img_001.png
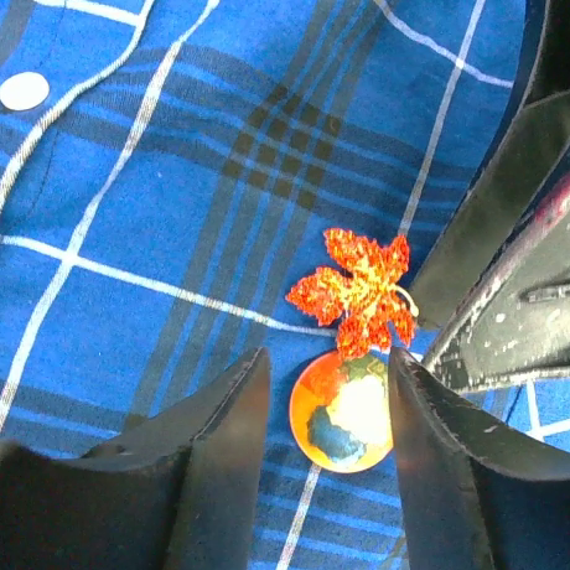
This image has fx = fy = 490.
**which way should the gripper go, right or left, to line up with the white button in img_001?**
left

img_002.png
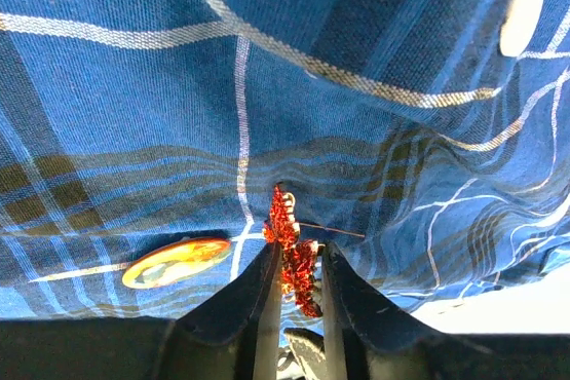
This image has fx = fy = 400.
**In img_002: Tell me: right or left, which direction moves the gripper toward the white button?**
right

